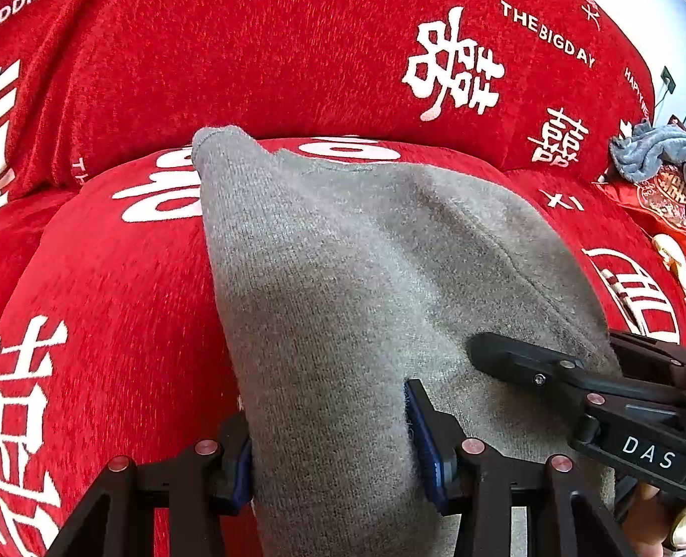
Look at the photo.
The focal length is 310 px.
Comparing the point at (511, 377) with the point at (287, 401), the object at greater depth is the point at (511, 377).
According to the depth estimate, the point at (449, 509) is 0.058 m from the camera.
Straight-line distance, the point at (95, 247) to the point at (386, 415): 0.285 m.
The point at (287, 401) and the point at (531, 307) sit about 0.122 m from each other.
